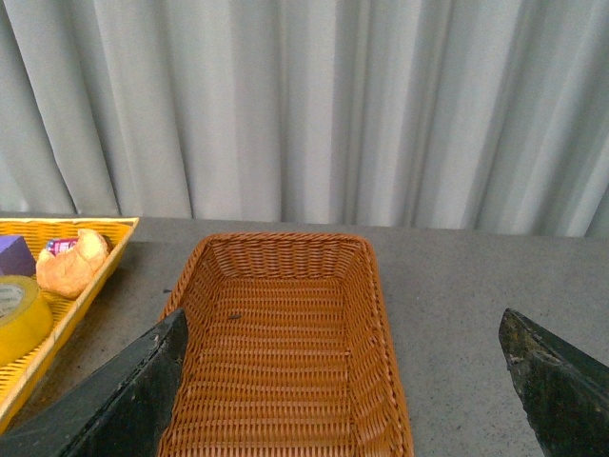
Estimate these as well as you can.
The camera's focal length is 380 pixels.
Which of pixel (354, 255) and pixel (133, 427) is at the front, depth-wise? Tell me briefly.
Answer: Should be pixel (133, 427).
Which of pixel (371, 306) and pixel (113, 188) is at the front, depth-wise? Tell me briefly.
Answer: Should be pixel (371, 306).
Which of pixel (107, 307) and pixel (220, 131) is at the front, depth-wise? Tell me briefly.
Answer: Should be pixel (107, 307).
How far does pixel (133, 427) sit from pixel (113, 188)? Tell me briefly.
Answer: About 73.6 cm.
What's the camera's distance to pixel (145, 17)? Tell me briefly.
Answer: 53.9 cm or so.
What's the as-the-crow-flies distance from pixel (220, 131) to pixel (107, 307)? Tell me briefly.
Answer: Around 32.3 cm, point to point.
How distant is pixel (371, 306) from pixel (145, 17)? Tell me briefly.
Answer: Straight line: 50.9 cm.
